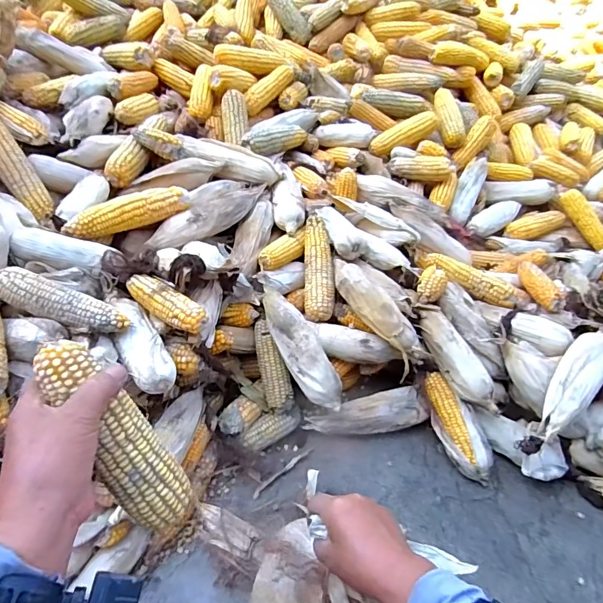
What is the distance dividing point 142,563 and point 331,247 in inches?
22.57

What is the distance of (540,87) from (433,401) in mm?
995

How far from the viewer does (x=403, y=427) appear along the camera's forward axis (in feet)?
2.479

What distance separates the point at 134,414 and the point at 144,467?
0.040m

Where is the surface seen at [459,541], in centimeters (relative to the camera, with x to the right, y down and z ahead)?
(24.7, 37.4, 67.9)

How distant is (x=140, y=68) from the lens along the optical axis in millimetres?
984

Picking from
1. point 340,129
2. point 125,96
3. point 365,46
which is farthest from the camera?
point 365,46

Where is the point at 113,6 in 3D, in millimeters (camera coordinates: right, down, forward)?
(-507, -795, 1173)

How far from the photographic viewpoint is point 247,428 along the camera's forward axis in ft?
2.352

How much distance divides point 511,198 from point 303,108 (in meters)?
0.544

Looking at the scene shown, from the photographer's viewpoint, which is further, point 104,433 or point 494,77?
point 494,77

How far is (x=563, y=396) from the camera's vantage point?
664mm

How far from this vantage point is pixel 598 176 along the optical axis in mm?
1148

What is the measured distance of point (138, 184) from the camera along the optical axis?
0.768 metres

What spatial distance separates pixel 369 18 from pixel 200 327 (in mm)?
1049

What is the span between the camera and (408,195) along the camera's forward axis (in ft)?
3.000

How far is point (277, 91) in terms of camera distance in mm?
1012

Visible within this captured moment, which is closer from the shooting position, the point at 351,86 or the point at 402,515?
the point at 402,515

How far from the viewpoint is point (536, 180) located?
1.053 meters

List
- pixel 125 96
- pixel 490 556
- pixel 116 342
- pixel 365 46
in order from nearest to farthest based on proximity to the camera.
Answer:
pixel 116 342 < pixel 490 556 < pixel 125 96 < pixel 365 46

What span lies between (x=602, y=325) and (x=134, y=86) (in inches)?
40.13

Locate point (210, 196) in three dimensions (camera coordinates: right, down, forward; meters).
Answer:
(-0.163, -0.188, 0.782)
